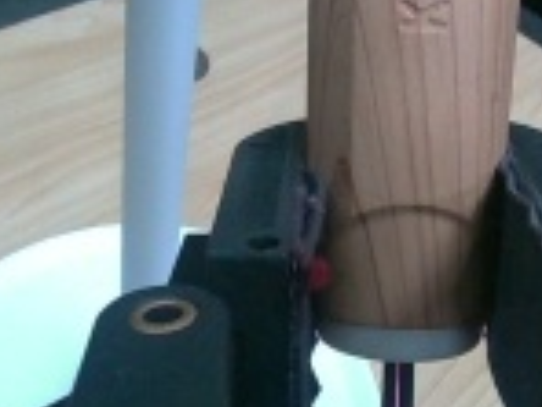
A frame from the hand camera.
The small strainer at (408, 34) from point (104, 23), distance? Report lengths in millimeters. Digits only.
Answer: 474
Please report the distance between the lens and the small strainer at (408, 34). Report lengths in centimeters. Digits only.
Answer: 8.9
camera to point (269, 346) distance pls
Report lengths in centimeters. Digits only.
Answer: 7.9
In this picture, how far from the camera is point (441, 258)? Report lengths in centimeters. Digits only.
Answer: 9.5
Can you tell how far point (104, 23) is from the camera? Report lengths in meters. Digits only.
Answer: 0.534
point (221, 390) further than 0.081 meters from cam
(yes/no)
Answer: No
